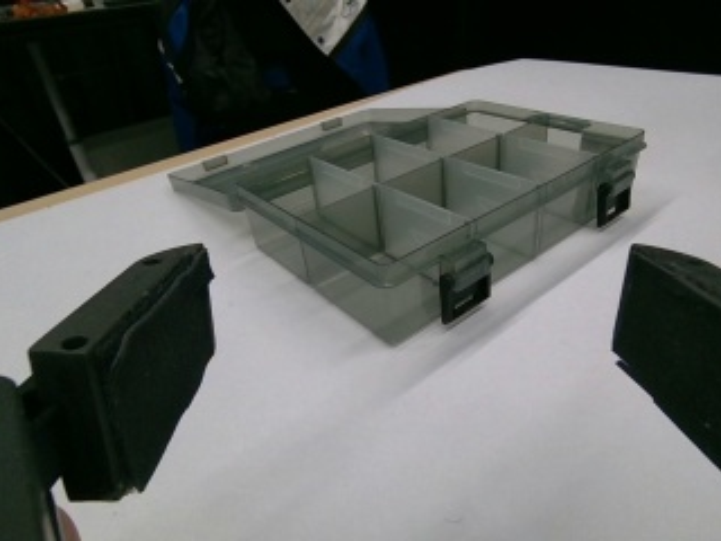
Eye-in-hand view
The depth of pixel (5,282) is 280 mm.
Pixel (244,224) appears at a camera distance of 316 mm.
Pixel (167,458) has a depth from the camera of 165 mm.
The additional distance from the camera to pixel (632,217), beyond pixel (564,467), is 125 mm.
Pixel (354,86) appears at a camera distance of 1180 mm.
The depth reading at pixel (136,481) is 71 mm.
